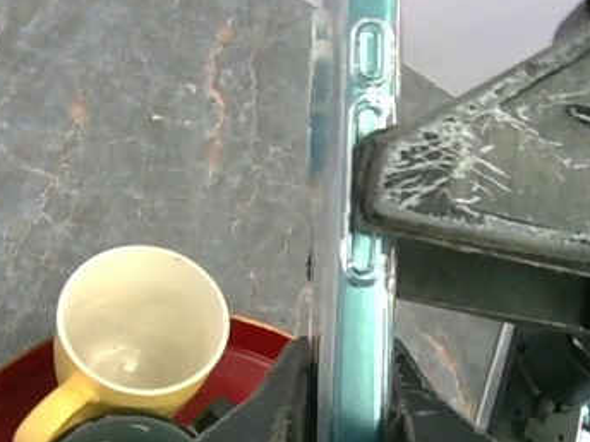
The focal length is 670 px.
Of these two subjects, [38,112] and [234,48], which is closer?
[38,112]

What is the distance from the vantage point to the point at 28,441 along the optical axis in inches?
11.67

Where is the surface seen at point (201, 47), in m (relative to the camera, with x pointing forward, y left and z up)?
(0.596, 0.079, 0.148)

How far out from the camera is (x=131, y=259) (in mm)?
345

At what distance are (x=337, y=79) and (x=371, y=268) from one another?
0.097ft

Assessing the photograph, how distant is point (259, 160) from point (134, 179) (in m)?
0.102

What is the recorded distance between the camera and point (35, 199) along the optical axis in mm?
465

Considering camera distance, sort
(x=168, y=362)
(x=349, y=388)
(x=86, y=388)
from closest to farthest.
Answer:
(x=349, y=388) < (x=86, y=388) < (x=168, y=362)

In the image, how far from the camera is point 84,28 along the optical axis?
563mm

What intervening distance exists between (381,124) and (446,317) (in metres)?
0.446

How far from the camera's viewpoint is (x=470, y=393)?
1.622 ft

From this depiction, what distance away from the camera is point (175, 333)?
362 mm

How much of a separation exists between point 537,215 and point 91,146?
1.467ft

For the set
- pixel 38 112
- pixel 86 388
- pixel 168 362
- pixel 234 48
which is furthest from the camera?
pixel 234 48

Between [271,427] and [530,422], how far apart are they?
44.2 cm

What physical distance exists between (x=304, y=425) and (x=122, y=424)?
0.234 metres

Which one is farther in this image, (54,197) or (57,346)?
(54,197)

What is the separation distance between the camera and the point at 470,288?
17.8 cm

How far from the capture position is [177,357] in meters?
0.363

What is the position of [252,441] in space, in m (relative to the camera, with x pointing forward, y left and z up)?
(0.090, 0.006, -0.030)

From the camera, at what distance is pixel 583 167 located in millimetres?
100

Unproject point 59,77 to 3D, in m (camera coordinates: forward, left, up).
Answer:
(0.527, 0.175, 0.106)

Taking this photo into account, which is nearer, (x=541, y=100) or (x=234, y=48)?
(x=541, y=100)
